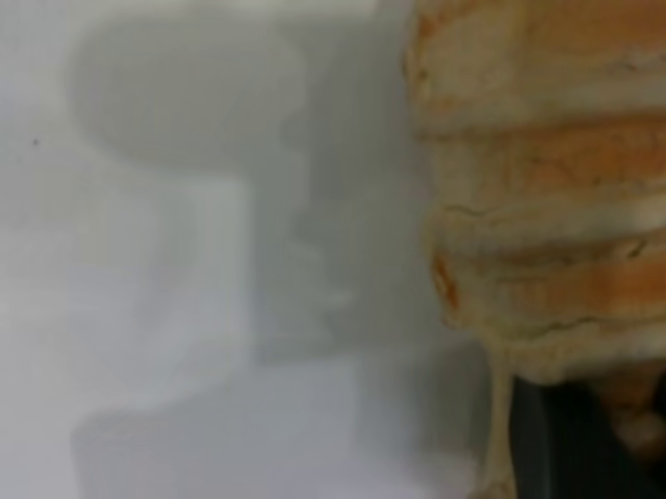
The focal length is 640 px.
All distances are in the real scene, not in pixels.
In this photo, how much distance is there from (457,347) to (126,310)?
0.250 feet

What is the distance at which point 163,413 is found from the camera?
0.144 m

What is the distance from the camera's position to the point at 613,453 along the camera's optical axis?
92mm

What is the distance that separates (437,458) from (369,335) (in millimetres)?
36

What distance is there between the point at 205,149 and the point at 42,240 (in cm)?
3.9

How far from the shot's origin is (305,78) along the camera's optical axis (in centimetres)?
13.7

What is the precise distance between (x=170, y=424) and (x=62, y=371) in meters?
0.026

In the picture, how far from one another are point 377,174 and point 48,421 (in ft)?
0.296

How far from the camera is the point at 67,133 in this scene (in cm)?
13.1

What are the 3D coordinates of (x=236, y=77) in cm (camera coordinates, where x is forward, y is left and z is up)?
(13.5, 2.2, 3.8)

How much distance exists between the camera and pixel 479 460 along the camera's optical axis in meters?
0.157

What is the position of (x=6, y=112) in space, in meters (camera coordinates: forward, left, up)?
(0.129, 0.067, 0.029)

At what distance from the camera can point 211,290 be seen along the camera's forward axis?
0.141 m

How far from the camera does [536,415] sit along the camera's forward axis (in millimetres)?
110

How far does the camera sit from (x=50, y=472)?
0.465 ft

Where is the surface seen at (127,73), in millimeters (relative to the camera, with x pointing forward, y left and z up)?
(131, 43, 38)

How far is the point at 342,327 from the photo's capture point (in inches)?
5.80

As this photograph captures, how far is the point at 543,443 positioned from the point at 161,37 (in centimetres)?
10.5
